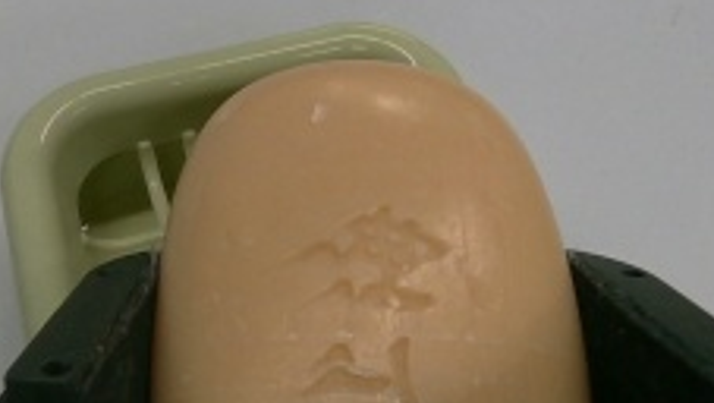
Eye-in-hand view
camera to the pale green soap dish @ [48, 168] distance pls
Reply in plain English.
From the lens, the pale green soap dish @ [48, 168] is about 11cm away.
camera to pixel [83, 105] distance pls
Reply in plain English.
From the lens, pixel [83, 105] is about 12cm away.
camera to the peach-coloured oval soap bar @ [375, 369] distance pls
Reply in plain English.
From the lens, the peach-coloured oval soap bar @ [375, 369] is about 7cm away.
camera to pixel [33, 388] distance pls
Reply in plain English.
From the lens, pixel [33, 388] is about 6cm away.
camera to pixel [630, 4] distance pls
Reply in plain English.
From the lens, pixel [630, 4] is about 20cm away.
